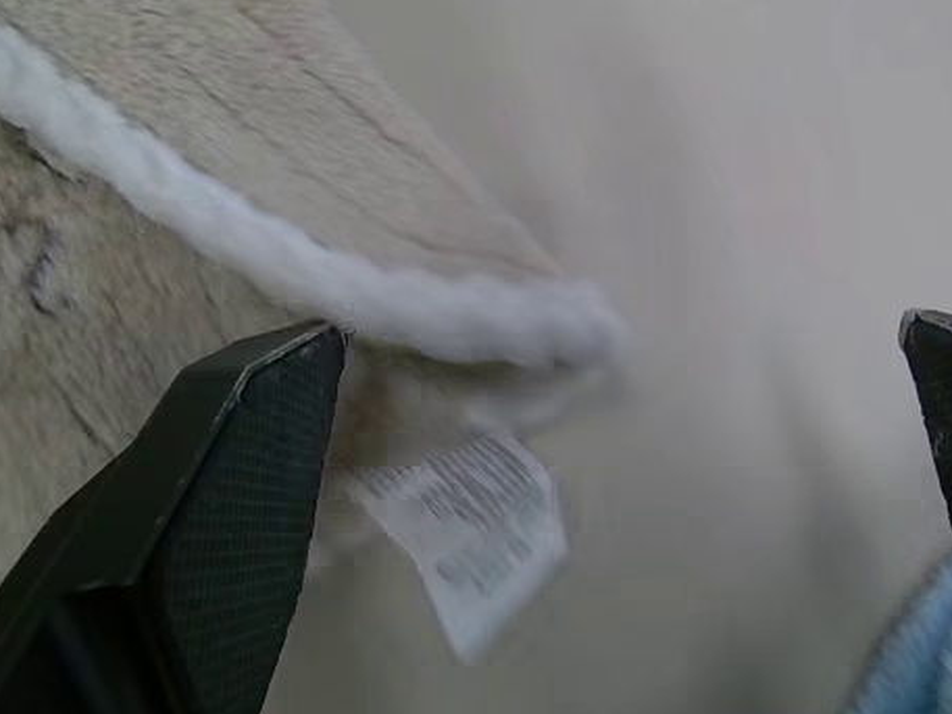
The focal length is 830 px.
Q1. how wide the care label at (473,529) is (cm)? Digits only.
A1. 2.6

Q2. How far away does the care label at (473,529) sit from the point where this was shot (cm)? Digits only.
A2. 12.6

